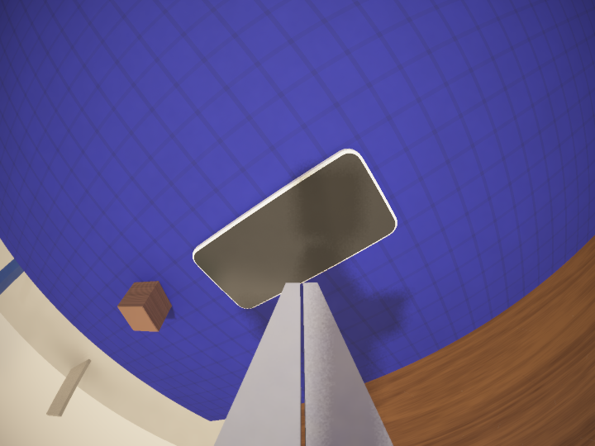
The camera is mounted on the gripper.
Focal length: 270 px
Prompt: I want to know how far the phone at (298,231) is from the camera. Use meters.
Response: 0.202 meters

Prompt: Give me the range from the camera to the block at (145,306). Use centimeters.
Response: 20.8 centimeters

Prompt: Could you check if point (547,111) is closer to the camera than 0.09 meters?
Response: nope

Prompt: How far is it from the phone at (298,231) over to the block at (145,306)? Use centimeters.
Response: 15.4 centimeters

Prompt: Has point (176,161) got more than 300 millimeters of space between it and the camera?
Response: nope

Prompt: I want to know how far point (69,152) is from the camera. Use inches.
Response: 7.0 inches

